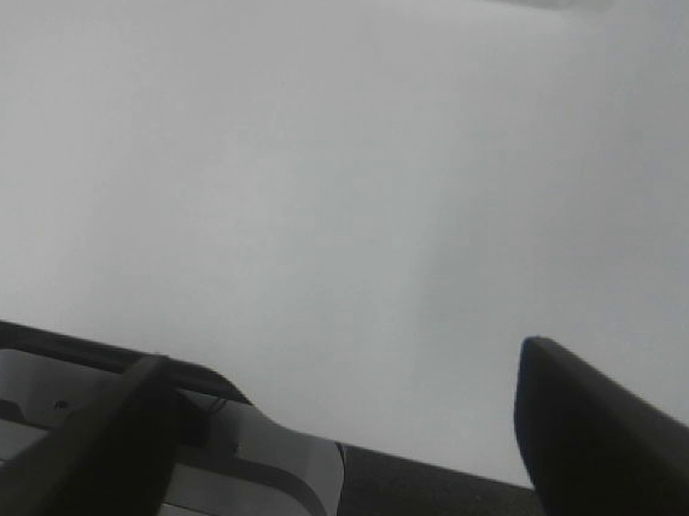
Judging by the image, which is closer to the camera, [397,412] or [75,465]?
[75,465]

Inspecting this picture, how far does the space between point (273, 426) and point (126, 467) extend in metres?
0.268

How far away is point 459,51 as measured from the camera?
1.061 ft

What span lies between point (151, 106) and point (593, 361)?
279mm

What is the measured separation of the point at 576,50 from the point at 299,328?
210 millimetres

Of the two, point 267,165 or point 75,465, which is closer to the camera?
point 75,465

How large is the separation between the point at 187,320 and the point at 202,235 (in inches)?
1.92

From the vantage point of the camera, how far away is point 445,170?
1.070 ft

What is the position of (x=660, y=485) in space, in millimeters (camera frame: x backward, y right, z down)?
(-74, 37, 27)

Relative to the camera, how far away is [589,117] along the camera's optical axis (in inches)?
12.53

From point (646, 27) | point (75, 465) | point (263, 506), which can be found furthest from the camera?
point (263, 506)

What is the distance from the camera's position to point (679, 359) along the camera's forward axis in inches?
12.52

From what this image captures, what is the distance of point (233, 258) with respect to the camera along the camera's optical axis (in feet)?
1.115

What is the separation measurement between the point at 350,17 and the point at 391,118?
0.198 ft

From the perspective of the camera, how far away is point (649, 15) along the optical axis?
0.313 metres

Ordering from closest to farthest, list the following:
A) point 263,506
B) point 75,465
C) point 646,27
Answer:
point 75,465, point 646,27, point 263,506

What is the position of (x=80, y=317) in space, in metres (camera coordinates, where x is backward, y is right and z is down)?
(-0.349, -0.153, 0.034)

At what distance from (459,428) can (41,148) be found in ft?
0.931

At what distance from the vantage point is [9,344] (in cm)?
36.3

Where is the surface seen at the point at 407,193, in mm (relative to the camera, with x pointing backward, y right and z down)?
(-329, 34, -35)

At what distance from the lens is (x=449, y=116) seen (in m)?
0.325

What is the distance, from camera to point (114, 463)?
91mm

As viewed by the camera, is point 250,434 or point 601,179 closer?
point 601,179
